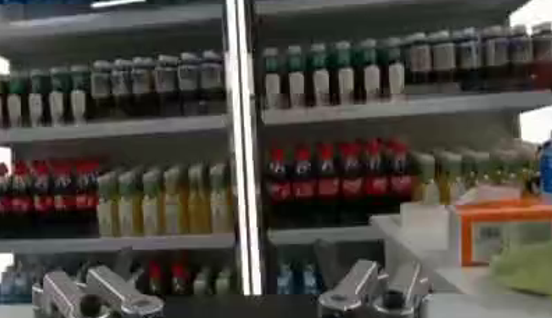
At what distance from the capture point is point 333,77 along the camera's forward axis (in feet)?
4.711

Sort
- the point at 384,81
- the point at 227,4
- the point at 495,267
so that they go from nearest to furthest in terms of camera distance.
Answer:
1. the point at 495,267
2. the point at 227,4
3. the point at 384,81

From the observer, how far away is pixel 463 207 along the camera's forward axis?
0.822 m

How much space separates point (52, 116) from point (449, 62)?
1.234 metres

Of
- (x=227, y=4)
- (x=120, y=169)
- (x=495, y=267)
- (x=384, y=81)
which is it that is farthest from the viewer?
(x=120, y=169)

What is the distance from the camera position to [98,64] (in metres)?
1.427

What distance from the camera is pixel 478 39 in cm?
142.3

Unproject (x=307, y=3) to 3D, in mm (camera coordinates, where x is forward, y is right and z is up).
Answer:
(1390, 89, 460)

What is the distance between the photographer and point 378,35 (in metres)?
1.667

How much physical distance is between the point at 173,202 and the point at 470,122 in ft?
3.571

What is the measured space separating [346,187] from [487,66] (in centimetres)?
54.1

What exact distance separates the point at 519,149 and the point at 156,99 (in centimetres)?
110.1

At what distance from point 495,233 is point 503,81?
824 mm

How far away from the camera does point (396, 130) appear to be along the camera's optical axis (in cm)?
171.2

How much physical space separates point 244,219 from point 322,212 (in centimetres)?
26.7

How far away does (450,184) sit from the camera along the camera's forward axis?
1.395 m

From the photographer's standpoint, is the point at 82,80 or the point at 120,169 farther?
the point at 120,169

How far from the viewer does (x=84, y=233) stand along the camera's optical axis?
1393 millimetres

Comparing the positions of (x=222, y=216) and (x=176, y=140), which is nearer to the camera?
(x=222, y=216)

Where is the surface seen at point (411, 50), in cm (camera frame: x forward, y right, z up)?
(142.3, 39.5, 31.8)

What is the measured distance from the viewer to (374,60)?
1.431m

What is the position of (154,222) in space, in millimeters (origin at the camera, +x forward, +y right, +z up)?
(1391, -378, -196)

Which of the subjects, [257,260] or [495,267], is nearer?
[495,267]
